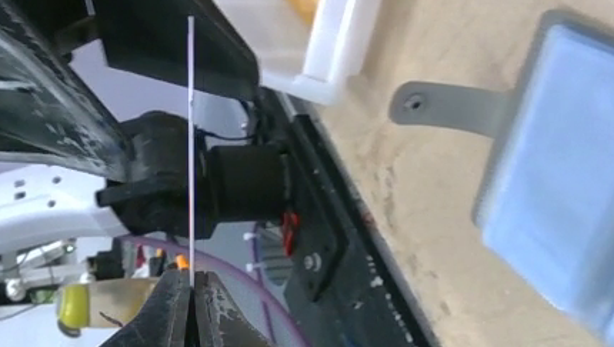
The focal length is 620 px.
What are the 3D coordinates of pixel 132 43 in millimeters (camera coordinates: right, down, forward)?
(-60, -45, 208)

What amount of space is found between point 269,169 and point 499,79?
0.741 feet

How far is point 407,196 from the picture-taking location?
1.232 ft

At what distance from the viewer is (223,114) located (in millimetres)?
629

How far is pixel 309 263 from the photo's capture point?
467mm

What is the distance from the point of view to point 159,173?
42.8 centimetres

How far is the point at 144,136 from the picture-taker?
0.44 m

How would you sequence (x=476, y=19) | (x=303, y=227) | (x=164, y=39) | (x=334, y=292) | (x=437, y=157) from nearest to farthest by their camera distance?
1. (x=164, y=39)
2. (x=476, y=19)
3. (x=437, y=157)
4. (x=334, y=292)
5. (x=303, y=227)

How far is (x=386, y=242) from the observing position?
0.40m

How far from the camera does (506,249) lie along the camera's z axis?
11.04 inches

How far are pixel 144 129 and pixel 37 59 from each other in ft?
0.99

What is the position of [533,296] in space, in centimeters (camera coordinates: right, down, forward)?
(9.6, 5.3, 28.7)

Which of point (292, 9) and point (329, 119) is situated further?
point (292, 9)

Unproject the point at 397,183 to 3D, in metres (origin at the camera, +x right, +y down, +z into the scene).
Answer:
(0.052, 0.006, 0.383)

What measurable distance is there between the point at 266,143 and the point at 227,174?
0.07 m

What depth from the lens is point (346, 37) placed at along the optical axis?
373mm

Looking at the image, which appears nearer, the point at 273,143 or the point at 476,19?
the point at 476,19

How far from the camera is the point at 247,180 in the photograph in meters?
0.48

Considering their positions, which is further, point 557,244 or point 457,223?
point 457,223

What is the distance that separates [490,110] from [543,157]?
44 mm

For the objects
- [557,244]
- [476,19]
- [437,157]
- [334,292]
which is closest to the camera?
[557,244]

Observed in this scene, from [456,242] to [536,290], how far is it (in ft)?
0.18

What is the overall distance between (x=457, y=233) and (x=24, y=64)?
243 mm
